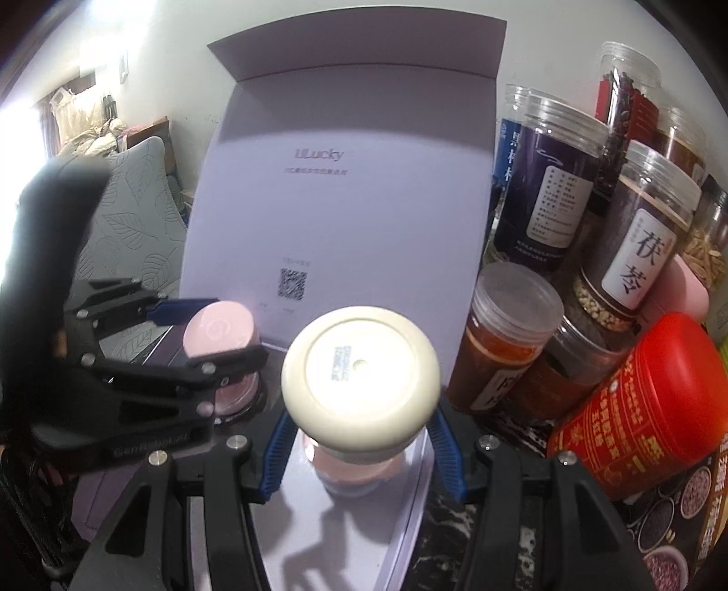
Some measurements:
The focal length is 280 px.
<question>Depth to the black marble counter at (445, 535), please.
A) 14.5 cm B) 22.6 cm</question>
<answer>A)</answer>
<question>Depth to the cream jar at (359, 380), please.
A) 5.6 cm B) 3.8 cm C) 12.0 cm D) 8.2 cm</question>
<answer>D)</answer>
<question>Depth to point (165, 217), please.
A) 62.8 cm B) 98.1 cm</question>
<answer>A)</answer>
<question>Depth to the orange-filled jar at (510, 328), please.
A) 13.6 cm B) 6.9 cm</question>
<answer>A)</answer>
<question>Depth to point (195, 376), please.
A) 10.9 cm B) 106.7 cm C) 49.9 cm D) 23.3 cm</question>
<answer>A)</answer>
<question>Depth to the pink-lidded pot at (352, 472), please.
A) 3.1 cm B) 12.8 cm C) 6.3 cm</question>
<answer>B)</answer>
